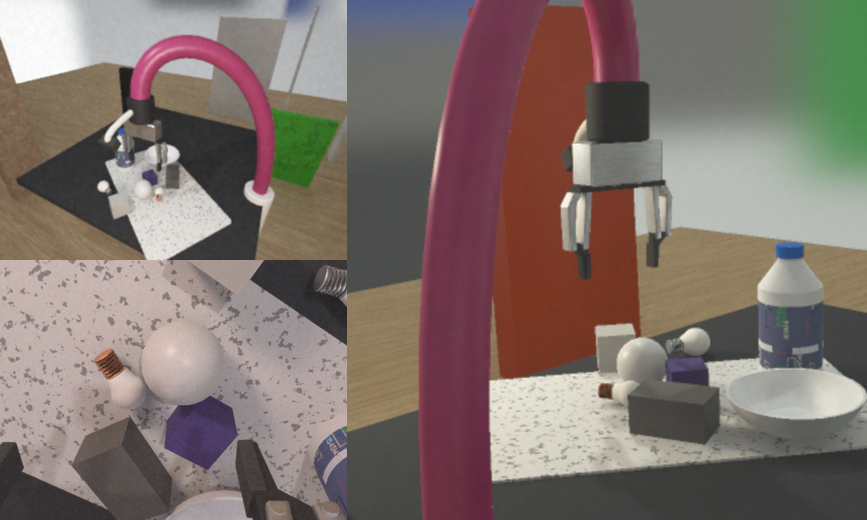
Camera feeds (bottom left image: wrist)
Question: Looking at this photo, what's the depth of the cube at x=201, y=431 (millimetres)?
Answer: 242

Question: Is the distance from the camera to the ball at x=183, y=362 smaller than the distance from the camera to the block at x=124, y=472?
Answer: yes

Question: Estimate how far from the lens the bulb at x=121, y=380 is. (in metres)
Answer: 0.245

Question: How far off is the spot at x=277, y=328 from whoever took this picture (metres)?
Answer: 0.243

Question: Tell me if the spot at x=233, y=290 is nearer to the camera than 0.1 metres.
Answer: no

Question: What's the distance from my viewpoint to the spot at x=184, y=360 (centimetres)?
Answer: 20.1

